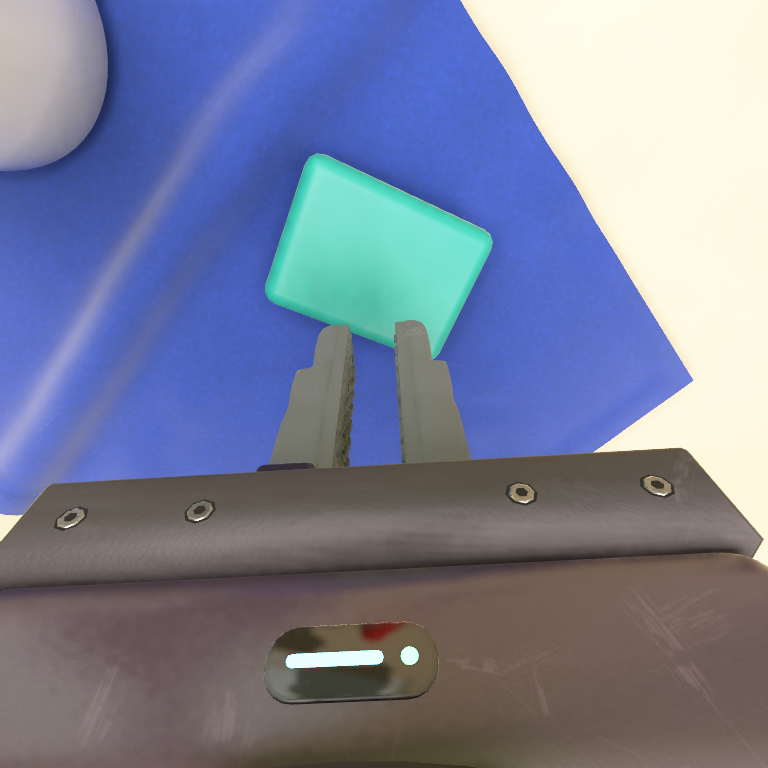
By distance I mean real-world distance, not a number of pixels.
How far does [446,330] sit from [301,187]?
80mm

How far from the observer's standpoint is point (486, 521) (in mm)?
67

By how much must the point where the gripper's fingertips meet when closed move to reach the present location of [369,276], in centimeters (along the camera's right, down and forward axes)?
(-0.2, -3.0, 1.8)

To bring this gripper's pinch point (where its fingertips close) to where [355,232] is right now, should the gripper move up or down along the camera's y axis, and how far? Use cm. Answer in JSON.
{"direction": "up", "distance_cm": 4.5}

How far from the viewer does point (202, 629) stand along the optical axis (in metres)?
0.06

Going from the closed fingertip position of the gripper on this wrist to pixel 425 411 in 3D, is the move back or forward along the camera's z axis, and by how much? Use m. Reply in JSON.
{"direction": "back", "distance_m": 0.053}

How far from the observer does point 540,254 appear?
0.759ft

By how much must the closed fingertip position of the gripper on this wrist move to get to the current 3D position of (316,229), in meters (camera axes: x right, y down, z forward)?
(-0.022, -0.045, 0.009)

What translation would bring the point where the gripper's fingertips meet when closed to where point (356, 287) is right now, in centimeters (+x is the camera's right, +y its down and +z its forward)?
(-0.8, -2.6, 2.0)

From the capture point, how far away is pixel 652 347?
259 millimetres

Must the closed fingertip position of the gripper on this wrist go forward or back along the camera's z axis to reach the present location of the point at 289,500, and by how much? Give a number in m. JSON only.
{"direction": "back", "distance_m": 0.091}

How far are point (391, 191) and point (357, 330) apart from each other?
0.182 feet

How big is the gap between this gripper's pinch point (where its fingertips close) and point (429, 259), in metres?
0.05

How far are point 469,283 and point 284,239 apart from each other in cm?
7.6

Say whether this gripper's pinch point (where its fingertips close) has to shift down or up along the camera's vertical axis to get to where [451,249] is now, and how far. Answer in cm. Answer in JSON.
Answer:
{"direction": "up", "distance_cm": 4.0}

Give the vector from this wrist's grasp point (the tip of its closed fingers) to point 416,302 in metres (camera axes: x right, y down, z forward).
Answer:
(0.017, -0.021, 0.025)

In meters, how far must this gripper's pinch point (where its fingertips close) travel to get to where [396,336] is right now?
0.02

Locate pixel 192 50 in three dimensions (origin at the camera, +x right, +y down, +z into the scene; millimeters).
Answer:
(-77, -133, 182)

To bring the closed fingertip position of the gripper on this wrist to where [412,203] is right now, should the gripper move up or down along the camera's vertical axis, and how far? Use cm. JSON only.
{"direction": "up", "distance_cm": 5.5}

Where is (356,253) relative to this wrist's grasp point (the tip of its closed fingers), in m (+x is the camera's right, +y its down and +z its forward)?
(-0.007, -0.038, 0.014)
